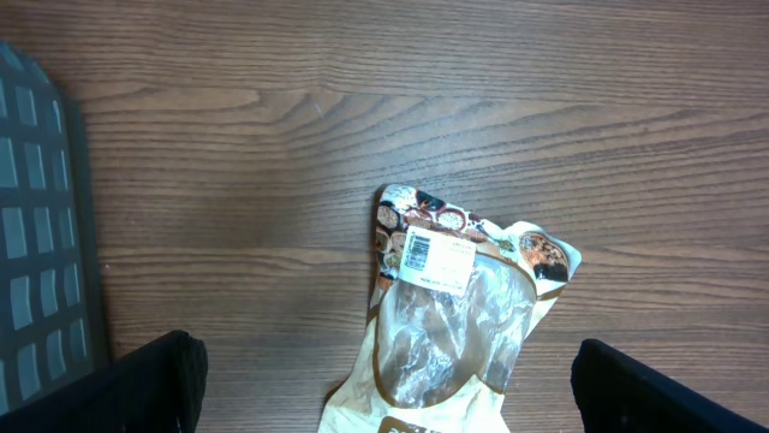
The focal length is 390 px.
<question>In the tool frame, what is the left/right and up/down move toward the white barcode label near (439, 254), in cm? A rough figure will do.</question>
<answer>To line the gripper up with the white barcode label near (439, 254) in its own frame, it should move 4 cm to the right and 7 cm down.</answer>
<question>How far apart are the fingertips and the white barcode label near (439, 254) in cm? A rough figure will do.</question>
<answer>The Euclidean distance from the gripper fingertips to the white barcode label near (439, 254) is 18 cm.</answer>
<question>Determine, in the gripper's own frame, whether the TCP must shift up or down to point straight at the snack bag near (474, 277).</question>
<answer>To aim directly at the snack bag near (474, 277), the end effector must shift, in its own frame, down.</answer>
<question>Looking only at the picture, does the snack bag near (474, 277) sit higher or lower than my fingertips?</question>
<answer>In the picture, the snack bag near (474, 277) appears higher than the fingertips.</answer>
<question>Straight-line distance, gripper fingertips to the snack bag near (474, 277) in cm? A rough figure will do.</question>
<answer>Measured from the fingertips, the snack bag near (474, 277) is 19 cm away.</answer>
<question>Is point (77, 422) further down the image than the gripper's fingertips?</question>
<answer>Yes.</answer>
